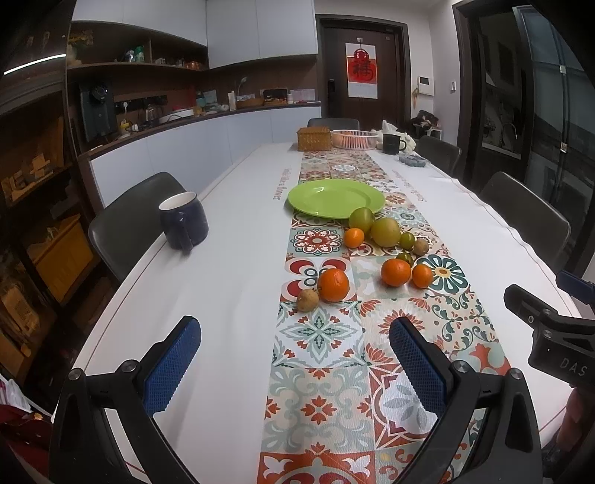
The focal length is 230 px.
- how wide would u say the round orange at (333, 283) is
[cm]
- about 3.8 centimeters
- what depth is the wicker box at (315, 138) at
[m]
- about 0.984 meters
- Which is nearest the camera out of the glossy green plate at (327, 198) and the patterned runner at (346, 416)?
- the patterned runner
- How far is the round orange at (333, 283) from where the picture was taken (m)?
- about 0.270 meters
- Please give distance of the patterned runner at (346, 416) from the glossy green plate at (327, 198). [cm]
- about 46.2 centimeters
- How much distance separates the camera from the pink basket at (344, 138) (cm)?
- about 100.9 centimeters
